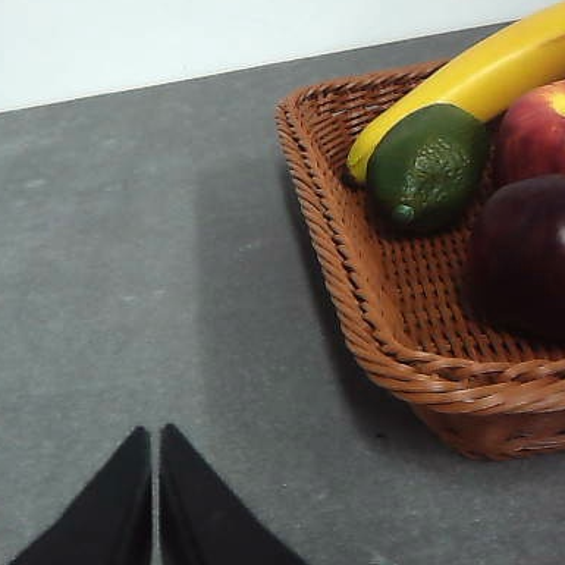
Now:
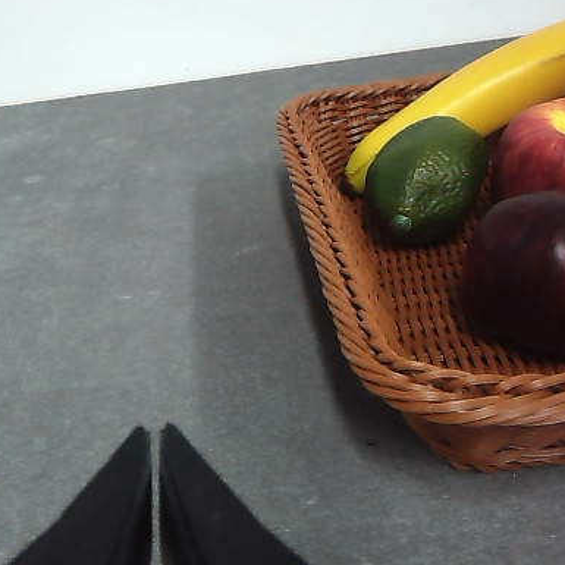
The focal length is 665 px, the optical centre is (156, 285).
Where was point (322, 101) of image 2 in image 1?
[320, 94]
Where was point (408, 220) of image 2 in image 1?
[411, 210]
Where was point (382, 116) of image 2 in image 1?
[381, 106]
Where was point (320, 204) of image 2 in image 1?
[321, 197]
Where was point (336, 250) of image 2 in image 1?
[338, 242]
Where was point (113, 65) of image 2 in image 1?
[112, 66]
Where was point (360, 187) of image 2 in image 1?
[361, 178]
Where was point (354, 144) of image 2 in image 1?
[354, 135]
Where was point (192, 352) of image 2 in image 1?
[198, 350]
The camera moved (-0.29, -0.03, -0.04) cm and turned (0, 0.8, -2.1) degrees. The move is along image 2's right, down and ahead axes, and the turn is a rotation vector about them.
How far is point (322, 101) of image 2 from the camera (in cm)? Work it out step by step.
Match in image 1: (320, 94)
Lens distortion: small
Corrected for the turn = (320, 94) rotated by (0, -0.8, 2.1) degrees = (317, 101)
Parallax in x = 317 - 322 = -5 px, too small to triangulate
Estimated depth: about 42.5 cm
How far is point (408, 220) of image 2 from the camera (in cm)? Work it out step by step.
Match in image 1: (411, 210)
Lens distortion: small
Corrected for the turn = (411, 210) rotated by (0, -0.8, 2.1) degrees = (403, 220)
Parallax in x = 403 - 408 = -5 px, too small to triangulate
Estimated depth: about 33.1 cm
